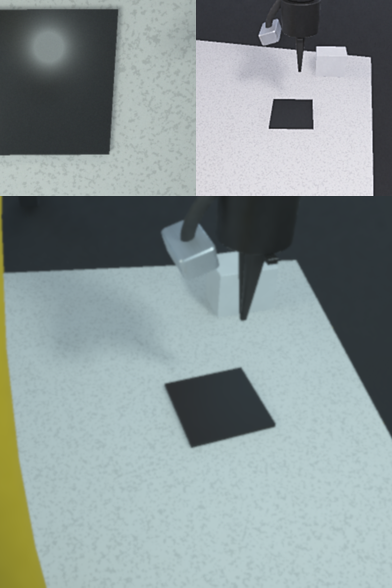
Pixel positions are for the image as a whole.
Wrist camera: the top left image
(1) Can you estimate how far pixel (90, 44) is from the tile at (40, 80)? Report lengths in mm.
Solution: 45 mm
(2) Checking: how far is pixel (87, 150) from pixel (174, 102)? Report lengths in mm.
Solution: 78 mm
(3) Tell me the distance between the camera and the tile at (40, 80). Report lengths in mm.
Solution: 199 mm
(4) Estimate how far pixel (151, 103) lies from pixel (27, 93) in the physical scene. Report lengths in mm.
Solution: 97 mm
(5) In this picture, how far from the camera is pixel (27, 93)? Report lengths in mm.
Solution: 199 mm
(6) What's the depth to pixel (87, 150)? Report lengths in mm.
Solution: 216 mm
(7) Tell me: pixel (16, 8) or pixel (151, 103), which is nearer the camera?
Solution: Pixel (16, 8)
(8) is pixel (90, 44) further away than 400 mm from cam
Write 1 for yes and 0 for no.
Solution: 0
